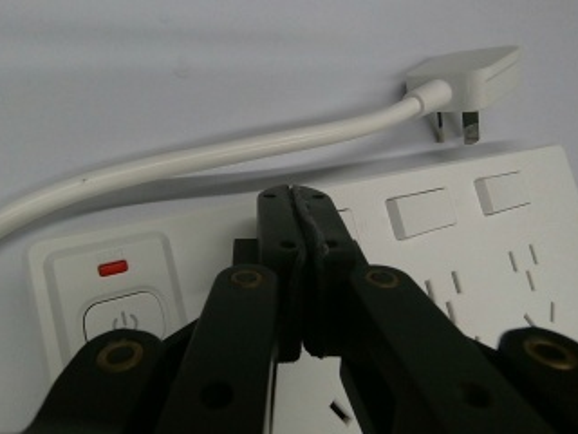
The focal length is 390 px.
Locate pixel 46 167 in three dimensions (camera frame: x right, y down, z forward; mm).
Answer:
(-74, -15, 114)

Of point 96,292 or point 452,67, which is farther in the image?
point 452,67

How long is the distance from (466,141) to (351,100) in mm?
54

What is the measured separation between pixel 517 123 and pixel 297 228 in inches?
7.00

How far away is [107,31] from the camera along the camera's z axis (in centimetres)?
12.9

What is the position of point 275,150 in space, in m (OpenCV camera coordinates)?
(-0.005, -0.021, 0.126)

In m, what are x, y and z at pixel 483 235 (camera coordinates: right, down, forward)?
(0.072, 0.007, 0.151)

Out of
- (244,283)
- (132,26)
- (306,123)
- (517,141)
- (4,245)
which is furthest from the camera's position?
(517,141)

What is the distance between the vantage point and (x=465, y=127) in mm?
171

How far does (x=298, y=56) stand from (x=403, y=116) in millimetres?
49

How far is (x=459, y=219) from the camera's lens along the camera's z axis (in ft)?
0.482

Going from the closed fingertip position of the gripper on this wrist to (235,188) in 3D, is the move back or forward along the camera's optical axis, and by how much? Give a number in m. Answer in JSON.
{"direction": "forward", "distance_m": 0.026}

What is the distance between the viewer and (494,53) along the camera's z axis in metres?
0.165

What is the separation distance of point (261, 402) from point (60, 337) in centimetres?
6.2

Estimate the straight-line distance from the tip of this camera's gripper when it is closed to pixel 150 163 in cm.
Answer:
5.0

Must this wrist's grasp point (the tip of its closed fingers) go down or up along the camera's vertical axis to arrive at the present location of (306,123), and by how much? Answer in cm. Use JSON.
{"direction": "up", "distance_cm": 4.4}

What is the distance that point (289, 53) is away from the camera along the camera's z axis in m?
0.159

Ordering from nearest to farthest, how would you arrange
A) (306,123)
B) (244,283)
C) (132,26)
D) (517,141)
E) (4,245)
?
1. (244,283)
2. (4,245)
3. (132,26)
4. (306,123)
5. (517,141)

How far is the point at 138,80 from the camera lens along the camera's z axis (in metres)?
0.131

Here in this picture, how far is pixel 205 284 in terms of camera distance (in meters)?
0.103

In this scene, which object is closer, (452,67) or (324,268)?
(324,268)

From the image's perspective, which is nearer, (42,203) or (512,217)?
(42,203)

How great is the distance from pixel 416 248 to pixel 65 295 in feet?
0.351

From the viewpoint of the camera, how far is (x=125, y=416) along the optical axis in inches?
1.88

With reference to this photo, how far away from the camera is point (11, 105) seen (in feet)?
0.370

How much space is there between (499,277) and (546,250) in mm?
31

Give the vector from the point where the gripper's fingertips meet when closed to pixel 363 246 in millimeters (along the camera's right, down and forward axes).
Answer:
(22, 2, 13)
